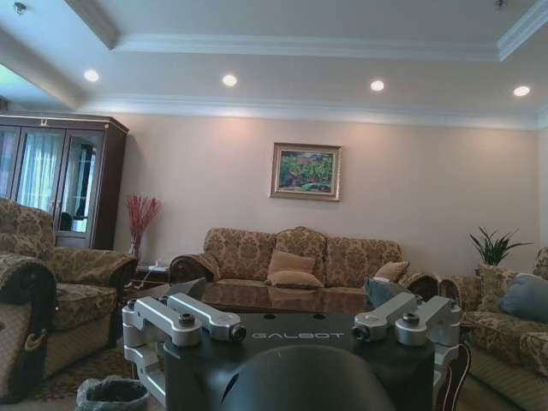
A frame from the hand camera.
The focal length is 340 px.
point (x=472, y=364)-point (x=494, y=77) closer to camera	point (x=472, y=364)
straight-line distance point (x=198, y=272) to point (x=80, y=126)	219cm
far object point (x=198, y=272) vs point (x=93, y=372)	point (x=198, y=272)
